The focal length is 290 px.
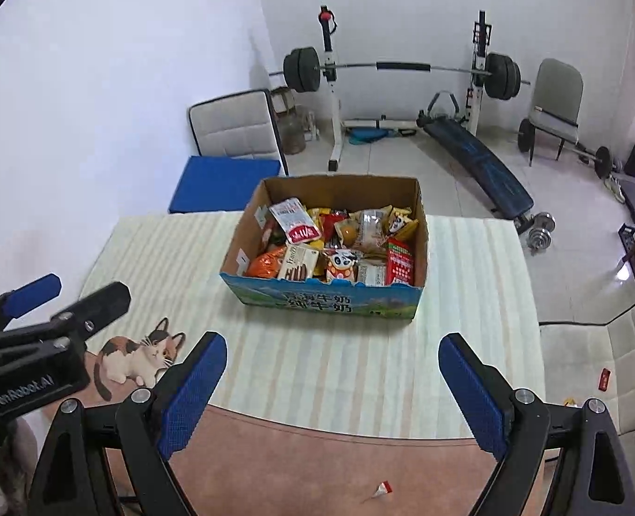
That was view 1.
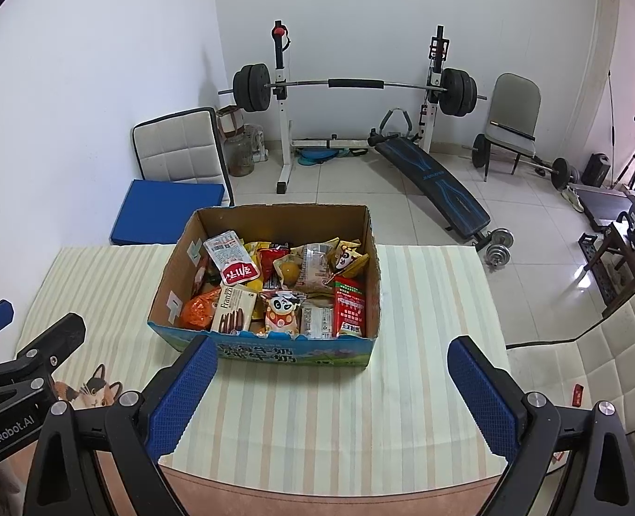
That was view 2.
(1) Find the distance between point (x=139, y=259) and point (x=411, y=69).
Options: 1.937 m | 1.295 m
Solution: 1.937 m
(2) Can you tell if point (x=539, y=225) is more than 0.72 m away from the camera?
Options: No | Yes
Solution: Yes
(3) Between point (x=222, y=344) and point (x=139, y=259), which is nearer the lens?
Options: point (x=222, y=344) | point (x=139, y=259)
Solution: point (x=222, y=344)
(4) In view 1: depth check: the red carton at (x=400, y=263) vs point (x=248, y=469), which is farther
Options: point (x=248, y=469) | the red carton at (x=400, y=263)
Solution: the red carton at (x=400, y=263)
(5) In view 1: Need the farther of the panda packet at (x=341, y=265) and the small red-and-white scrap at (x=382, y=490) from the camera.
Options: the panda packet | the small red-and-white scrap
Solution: the panda packet
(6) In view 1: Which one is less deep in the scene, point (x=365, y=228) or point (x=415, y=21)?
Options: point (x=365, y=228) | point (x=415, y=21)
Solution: point (x=365, y=228)
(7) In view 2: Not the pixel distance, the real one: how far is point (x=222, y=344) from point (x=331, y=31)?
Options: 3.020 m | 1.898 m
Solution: 1.898 m
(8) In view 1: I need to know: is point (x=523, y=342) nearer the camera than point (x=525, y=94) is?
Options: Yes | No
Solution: Yes
